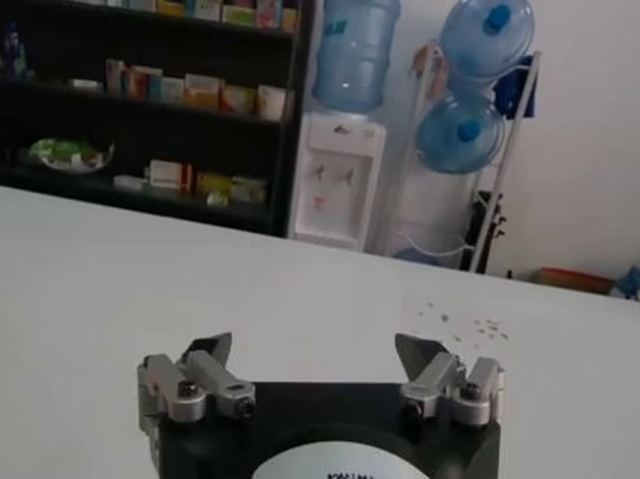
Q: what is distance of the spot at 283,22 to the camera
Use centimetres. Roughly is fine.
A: 164 cm
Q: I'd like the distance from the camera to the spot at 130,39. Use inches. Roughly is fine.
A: 71 in
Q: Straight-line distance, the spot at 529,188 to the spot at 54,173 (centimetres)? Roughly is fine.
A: 208 cm
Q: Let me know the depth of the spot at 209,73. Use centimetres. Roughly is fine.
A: 182 cm
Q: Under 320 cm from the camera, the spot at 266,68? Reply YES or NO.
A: YES
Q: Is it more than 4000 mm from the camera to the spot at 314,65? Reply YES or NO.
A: NO
